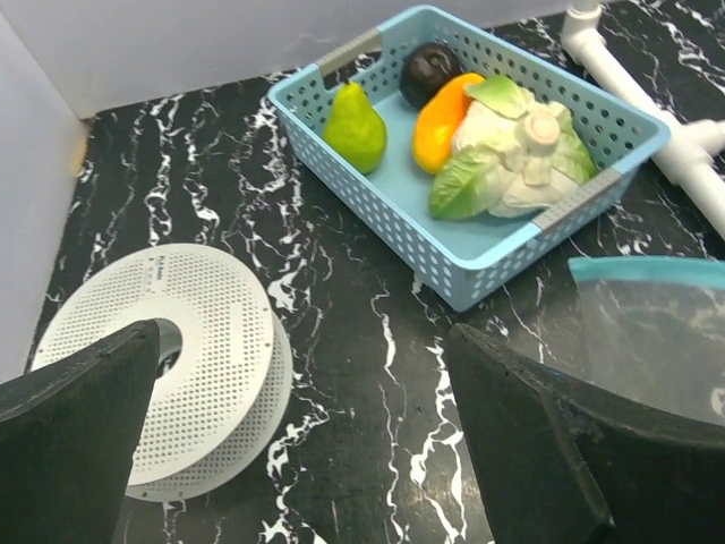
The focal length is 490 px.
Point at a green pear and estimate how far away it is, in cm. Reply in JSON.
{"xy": [356, 127], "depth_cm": 47.0}
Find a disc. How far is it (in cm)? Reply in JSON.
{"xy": [177, 328], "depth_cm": 38.5}
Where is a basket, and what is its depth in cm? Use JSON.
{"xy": [517, 244], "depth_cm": 33.9}
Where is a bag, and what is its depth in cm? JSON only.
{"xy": [687, 351], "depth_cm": 35.3}
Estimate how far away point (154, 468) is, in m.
0.323
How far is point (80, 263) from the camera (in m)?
0.531
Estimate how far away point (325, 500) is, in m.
0.354
